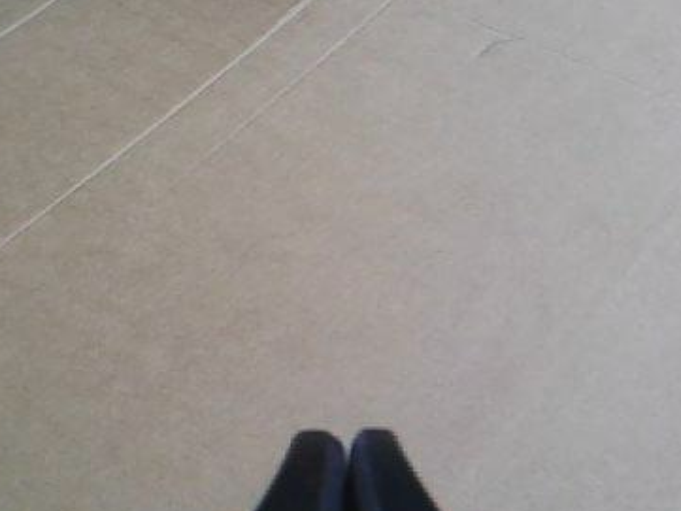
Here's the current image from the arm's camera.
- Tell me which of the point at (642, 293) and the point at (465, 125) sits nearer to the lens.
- The point at (642, 293) sits closer.
